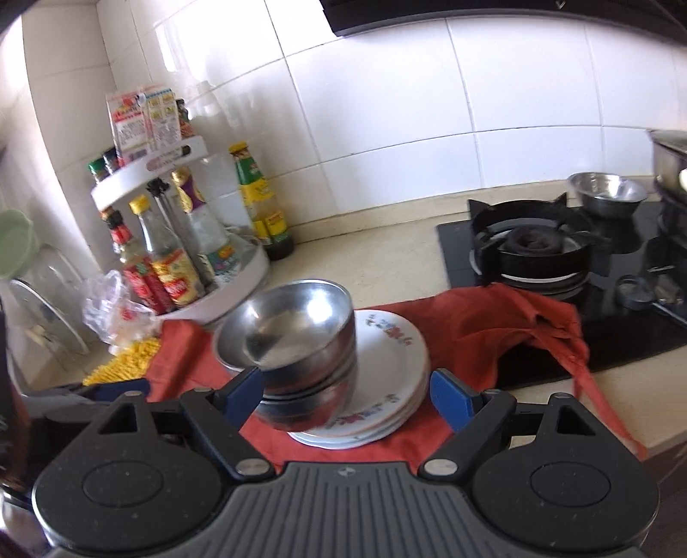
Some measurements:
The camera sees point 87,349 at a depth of 55.5 cm.
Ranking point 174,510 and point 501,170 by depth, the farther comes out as point 501,170.
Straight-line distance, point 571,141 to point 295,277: 66.2 cm.
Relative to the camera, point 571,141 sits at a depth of 49.9 cm.
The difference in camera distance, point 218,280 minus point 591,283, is 19.0 cm.
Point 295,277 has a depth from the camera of 61.1 cm.
